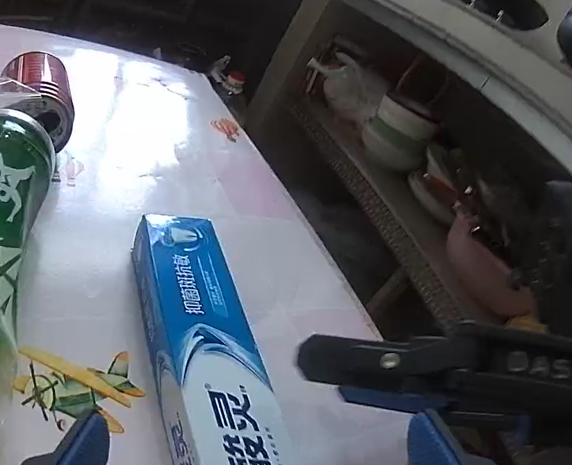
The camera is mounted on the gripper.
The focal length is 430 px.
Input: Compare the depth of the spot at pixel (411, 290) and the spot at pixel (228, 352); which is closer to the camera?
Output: the spot at pixel (228, 352)
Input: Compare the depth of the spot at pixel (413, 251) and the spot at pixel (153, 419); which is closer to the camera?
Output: the spot at pixel (153, 419)
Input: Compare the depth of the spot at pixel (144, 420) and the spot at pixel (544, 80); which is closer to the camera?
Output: the spot at pixel (144, 420)
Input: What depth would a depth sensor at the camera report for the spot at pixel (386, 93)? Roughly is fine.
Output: It's 0.96 metres away.
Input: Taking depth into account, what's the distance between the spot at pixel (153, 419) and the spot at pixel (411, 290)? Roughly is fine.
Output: It's about 0.73 metres.
